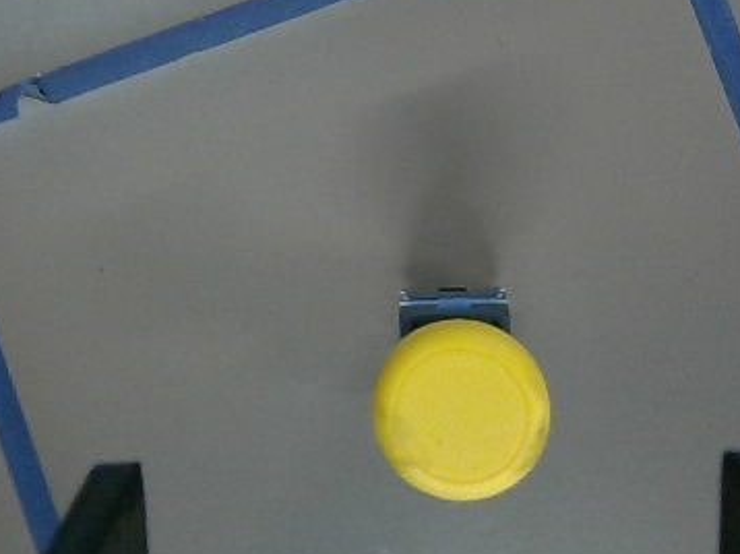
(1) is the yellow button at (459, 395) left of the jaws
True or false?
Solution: False
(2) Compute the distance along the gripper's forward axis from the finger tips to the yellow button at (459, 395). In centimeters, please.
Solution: 6.8 cm
